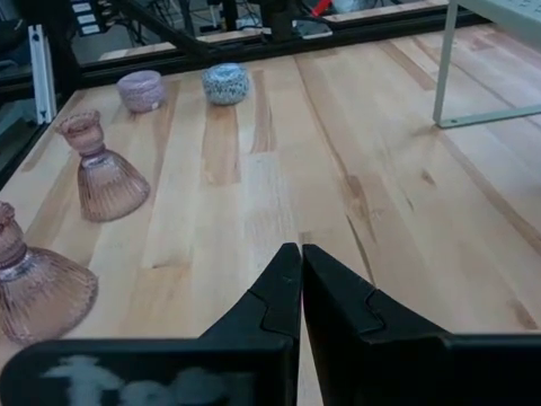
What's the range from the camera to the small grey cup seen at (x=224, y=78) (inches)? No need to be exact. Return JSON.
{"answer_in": 19}
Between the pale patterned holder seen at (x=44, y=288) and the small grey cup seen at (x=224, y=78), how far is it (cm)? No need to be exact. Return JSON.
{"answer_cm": 33}
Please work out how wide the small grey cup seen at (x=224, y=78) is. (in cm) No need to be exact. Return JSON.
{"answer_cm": 6}
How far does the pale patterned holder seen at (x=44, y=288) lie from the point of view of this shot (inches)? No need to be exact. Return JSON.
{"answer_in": 10}
